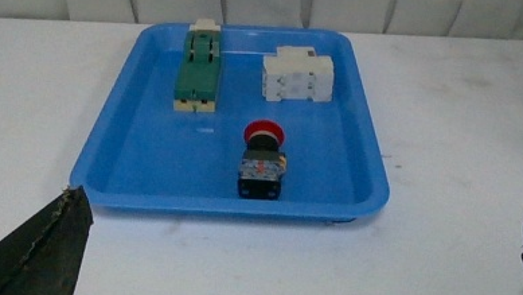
Query: Along the tool's pointing axis, how far past the tip is the button located at (264, 160) (m)?
Result: The remaining forward travel before the fingers are even with the button located at (264, 160) is 0.290 meters.
